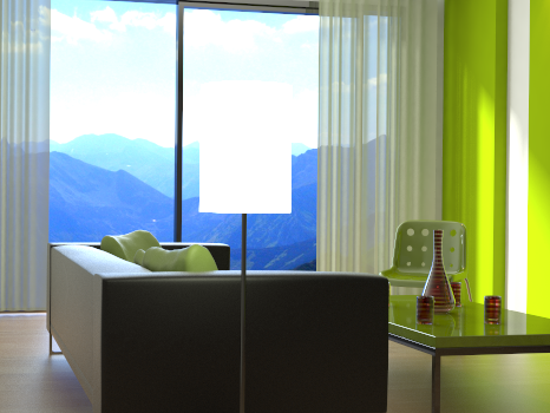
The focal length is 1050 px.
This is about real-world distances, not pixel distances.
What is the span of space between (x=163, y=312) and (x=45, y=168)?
14.9ft

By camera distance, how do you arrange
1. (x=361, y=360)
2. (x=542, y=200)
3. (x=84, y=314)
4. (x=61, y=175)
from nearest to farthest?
(x=361, y=360) < (x=84, y=314) < (x=542, y=200) < (x=61, y=175)

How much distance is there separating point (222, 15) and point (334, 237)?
22.4 feet

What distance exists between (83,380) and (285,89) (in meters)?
1.51

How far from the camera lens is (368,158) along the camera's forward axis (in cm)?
849

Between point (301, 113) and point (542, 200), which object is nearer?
point (542, 200)

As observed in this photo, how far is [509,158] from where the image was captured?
313 inches

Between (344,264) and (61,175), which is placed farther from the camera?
(61,175)

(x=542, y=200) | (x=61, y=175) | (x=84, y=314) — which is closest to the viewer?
(x=84, y=314)

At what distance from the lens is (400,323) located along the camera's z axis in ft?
15.1

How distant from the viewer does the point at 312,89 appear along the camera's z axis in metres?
14.5

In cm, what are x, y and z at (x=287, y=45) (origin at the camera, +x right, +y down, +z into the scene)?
(17, -223, 1449)

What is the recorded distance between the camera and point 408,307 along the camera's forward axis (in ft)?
17.4

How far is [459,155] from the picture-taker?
8.51 metres

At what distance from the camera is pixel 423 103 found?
339 inches

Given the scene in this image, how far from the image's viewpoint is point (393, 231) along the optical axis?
8.54 m

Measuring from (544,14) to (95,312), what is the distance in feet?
15.6

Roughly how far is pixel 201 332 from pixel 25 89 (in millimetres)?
4734

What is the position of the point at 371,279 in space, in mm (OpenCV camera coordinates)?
(334, 253, 3665)

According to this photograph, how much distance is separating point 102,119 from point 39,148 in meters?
6.48

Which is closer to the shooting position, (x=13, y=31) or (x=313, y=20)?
(x=13, y=31)

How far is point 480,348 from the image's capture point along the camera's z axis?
4.25 m

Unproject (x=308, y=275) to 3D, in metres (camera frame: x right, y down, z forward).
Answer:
(0.11, 0.24, 3.61)
